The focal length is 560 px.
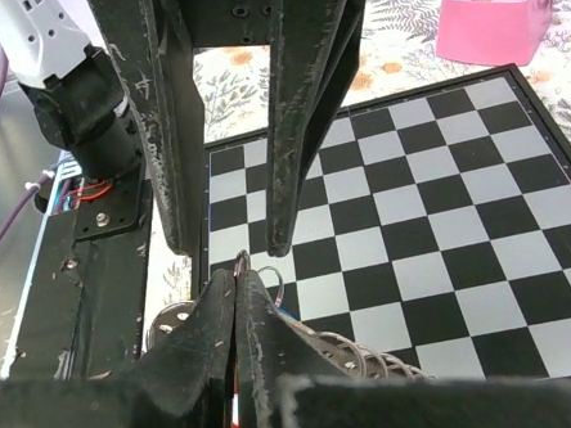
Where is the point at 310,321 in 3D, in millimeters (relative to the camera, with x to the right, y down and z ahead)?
(17, 78, 403)

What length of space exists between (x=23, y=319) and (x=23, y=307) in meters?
0.014

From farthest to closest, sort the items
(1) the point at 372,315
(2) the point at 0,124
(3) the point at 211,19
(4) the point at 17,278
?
1. (2) the point at 0,124
2. (4) the point at 17,278
3. (1) the point at 372,315
4. (3) the point at 211,19

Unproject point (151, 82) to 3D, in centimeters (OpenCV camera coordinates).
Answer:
(-3.6, -3.5, 14.7)

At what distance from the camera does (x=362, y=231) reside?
0.446m

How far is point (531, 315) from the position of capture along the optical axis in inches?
14.55

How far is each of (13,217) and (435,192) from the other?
0.440 meters

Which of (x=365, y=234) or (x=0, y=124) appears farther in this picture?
(x=0, y=124)

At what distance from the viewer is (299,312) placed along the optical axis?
41.1 centimetres

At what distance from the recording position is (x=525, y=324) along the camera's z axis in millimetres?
367

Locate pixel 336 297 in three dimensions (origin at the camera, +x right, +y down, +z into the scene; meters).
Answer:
(0.036, 0.061, 0.412)

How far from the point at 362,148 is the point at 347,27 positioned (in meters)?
0.347

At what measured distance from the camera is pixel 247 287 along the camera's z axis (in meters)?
0.126

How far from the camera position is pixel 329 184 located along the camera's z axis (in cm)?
48.9

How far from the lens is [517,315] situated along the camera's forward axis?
1.219 feet

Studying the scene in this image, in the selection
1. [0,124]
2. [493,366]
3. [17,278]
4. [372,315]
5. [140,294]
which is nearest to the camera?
[493,366]

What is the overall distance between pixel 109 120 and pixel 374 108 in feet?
0.862

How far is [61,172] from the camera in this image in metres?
0.633

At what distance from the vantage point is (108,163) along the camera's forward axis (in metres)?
0.569

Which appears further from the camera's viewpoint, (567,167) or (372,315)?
(567,167)

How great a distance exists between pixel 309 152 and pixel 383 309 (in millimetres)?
248

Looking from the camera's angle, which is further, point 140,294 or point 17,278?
point 17,278

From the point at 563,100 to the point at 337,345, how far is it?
0.316 meters
